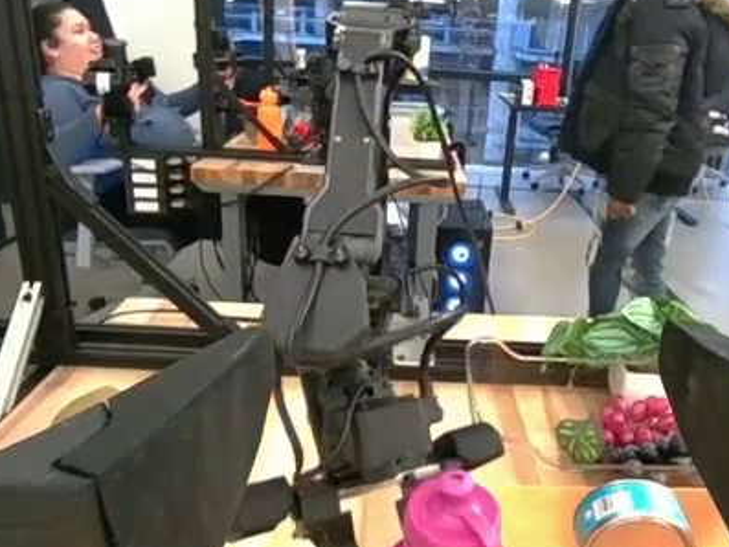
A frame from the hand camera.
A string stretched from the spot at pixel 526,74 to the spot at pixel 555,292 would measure 1.92 meters.
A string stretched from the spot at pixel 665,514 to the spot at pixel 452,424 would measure 0.26 meters.
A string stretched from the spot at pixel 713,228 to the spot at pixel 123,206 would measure 3.91 meters.
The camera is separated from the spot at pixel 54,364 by 0.73 meters.
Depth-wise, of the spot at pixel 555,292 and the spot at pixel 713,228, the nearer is the spot at pixel 555,292.
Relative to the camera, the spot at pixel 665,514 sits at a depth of 0.41 meters.
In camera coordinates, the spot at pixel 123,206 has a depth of 1.96 meters.
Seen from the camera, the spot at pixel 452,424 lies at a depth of 0.64 meters.
